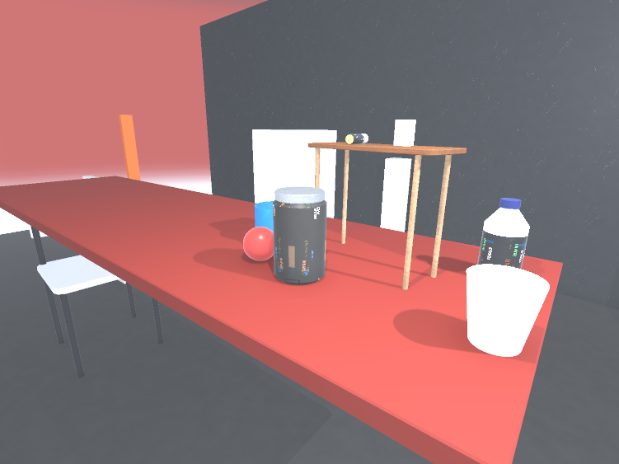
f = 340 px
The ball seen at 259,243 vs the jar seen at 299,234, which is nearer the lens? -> jar
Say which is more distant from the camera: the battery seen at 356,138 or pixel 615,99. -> pixel 615,99
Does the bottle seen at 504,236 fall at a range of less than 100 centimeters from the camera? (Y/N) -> Y
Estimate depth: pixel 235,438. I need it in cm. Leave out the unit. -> 128.9
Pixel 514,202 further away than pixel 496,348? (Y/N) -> Y
